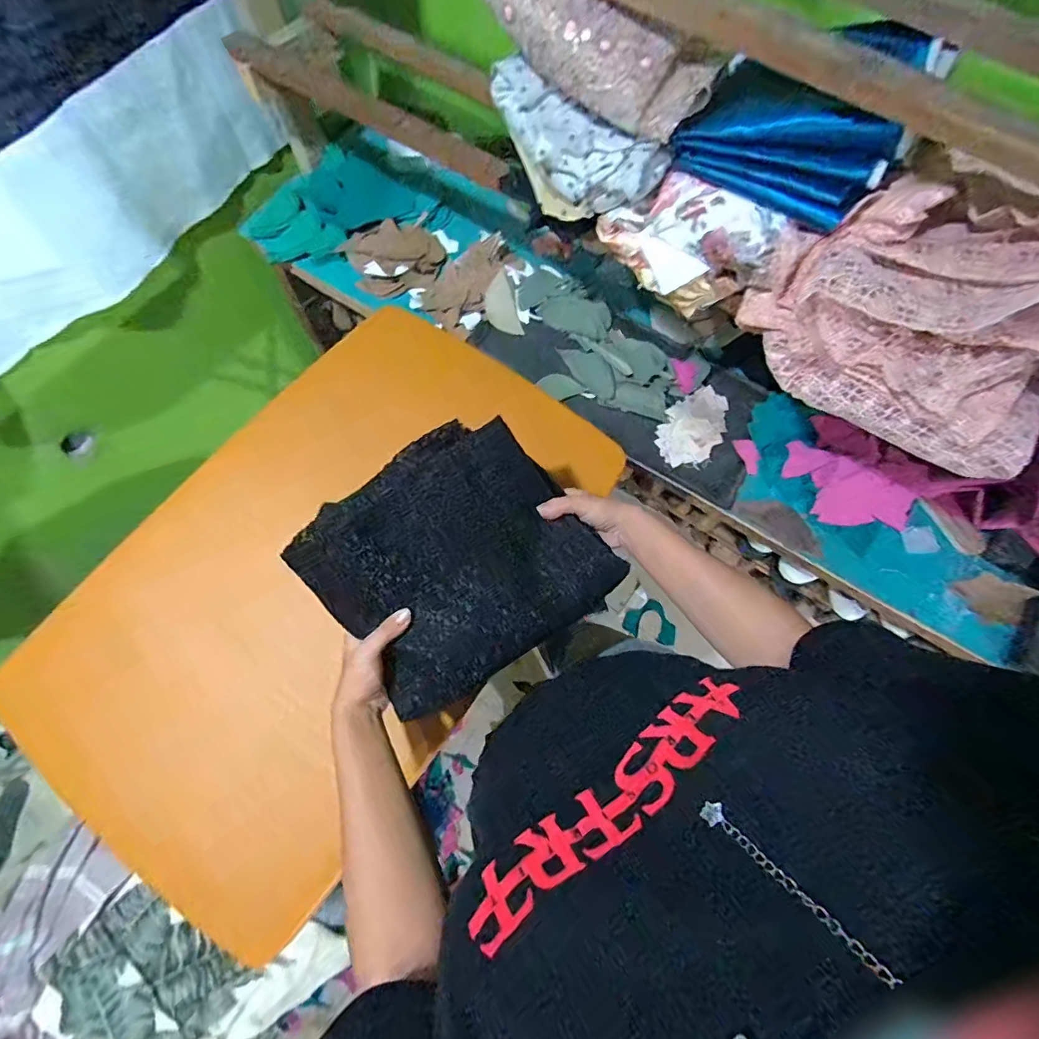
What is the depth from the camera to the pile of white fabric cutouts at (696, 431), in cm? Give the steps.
Edge pixels: (696, 390), (695, 466)
Real size across the view ≈ 13.1 cm
Apparent size = sqrt((696 - 695)^2 + (466 - 390)^2) = 76 px
Focal length ≈ 480 px
Depth = focal length * real size / apparent size = 480 * 13.1 / 76 = 82.7 cm
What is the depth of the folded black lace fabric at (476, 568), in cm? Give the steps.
Edge pixels: (343, 629), (552, 476)
Real size across the view ≈ 25.5 cm
Apparent size = sqrt((552 - 343)^2 + (629 - 476)^2) = 259 px
Depth = focal length * real size / apparent size = 480 * 25.5 / 259 = 47.3 cm
